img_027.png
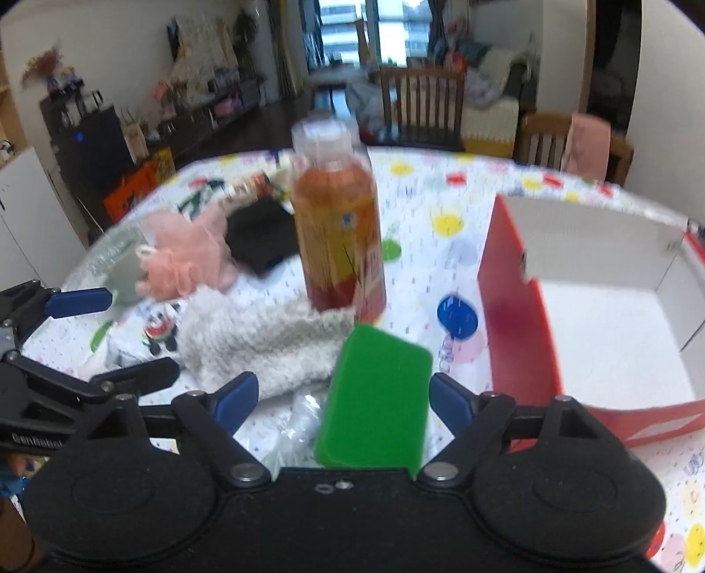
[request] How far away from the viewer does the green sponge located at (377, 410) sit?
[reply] around 20.9 cm
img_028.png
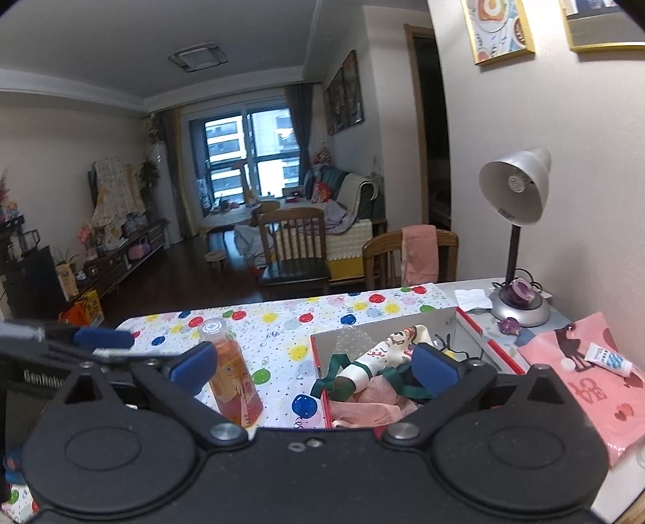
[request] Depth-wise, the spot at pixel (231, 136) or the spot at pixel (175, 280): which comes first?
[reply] the spot at pixel (175, 280)
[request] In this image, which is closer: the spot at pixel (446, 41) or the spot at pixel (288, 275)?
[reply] the spot at pixel (446, 41)
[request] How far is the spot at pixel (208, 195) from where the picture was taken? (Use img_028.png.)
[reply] around 500.1 cm
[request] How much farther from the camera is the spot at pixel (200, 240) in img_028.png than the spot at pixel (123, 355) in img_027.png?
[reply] 439.5 cm
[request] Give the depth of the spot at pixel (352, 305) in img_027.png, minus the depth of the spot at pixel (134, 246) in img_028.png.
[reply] -321.6 cm
